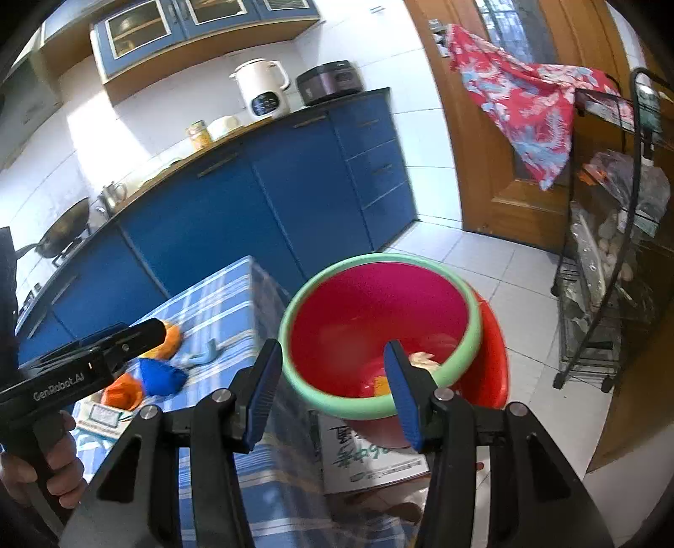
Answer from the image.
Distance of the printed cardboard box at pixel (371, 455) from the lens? 14.6 inches
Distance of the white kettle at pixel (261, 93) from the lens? 31.2 inches
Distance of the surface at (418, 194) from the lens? 52.0 inches
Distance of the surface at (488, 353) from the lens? 10.4 inches
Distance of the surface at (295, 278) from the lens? 40.3 inches
